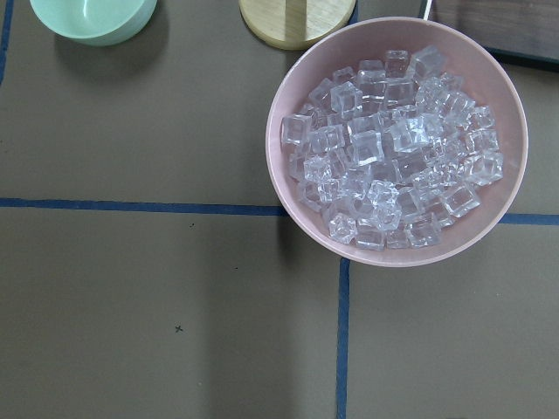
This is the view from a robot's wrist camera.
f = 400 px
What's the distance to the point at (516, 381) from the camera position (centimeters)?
Roughly 38.1 cm.
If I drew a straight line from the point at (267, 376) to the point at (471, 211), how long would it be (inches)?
Just about 9.8 in.
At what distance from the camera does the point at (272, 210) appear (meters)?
Estimated at 0.422 m.
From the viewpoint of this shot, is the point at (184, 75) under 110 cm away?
yes
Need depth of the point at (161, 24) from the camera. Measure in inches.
It's 17.9 in away.
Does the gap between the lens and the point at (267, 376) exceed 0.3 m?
yes
